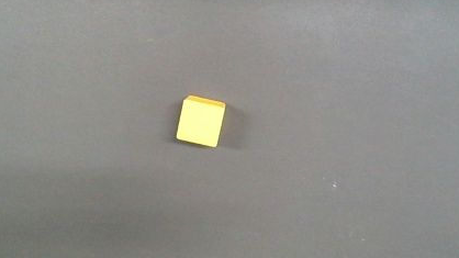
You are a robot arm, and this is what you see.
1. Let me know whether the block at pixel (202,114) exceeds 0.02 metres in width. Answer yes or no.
yes
